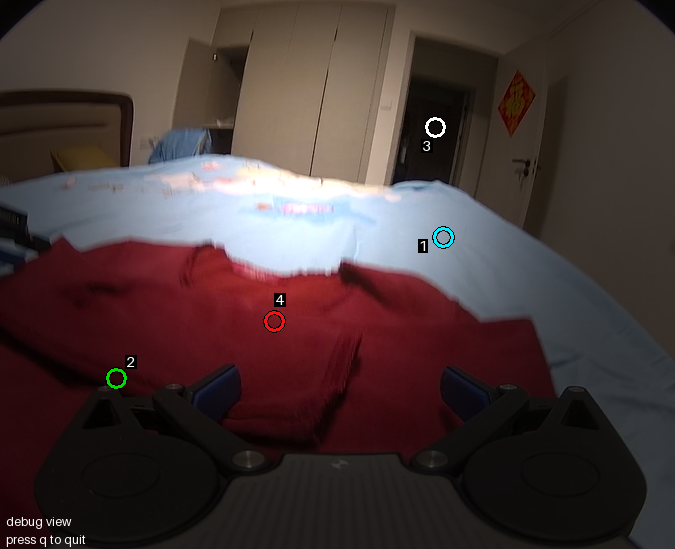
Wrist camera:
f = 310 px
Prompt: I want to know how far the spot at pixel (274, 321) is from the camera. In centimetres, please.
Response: The depth is 19 cm.

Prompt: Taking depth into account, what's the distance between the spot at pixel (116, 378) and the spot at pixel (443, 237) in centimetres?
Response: Around 50 cm, point to point.

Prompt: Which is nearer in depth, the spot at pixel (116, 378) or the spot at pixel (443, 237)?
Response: The spot at pixel (116, 378) is in front.

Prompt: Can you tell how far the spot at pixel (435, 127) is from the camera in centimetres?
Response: Roughly 379 cm.

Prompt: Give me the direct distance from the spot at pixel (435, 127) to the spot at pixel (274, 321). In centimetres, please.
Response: Straight line: 445 cm.

